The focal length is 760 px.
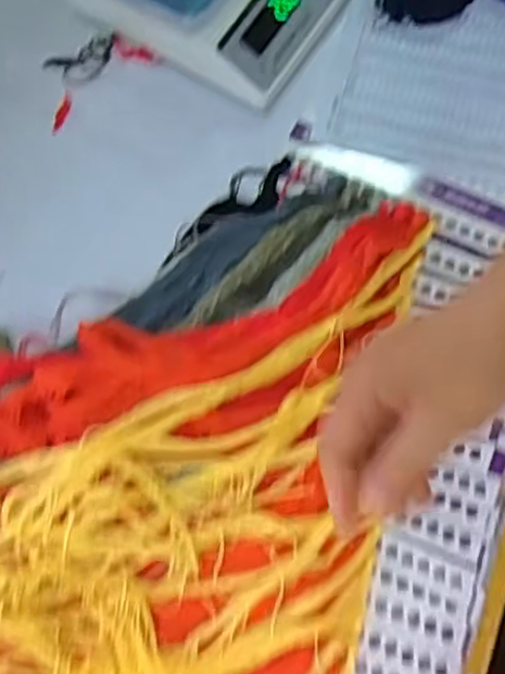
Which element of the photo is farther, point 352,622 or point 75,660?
point 352,622

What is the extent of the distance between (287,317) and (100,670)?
1.016 feet

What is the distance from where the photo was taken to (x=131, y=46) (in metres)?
0.789

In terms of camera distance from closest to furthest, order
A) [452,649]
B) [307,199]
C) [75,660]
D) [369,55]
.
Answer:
[75,660]
[452,649]
[307,199]
[369,55]

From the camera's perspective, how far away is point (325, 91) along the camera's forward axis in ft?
2.506

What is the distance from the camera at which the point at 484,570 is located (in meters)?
0.614

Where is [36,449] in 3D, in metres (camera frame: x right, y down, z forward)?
(-0.171, 0.089, 0.592)

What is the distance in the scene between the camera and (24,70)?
0.792 metres

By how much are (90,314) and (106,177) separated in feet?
0.493

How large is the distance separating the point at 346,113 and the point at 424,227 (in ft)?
0.513

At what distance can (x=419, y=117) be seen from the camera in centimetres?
76.2

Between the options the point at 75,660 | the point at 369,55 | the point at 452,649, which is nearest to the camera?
the point at 75,660

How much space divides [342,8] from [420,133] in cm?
15.7

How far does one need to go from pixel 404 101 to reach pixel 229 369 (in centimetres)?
34.8

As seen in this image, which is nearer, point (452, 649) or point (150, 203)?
point (452, 649)

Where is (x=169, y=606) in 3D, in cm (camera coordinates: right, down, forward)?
(-6.2, 20.0, 55.9)

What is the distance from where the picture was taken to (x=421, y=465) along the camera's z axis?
1.151 feet

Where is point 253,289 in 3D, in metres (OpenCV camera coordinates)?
(0.001, -0.041, 0.669)

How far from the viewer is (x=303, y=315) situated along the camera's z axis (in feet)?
2.119

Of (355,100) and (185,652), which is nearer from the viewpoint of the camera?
(185,652)

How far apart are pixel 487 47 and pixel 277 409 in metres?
0.438

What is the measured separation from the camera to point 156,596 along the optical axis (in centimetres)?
55.9

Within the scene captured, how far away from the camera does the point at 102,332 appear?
2.092 feet
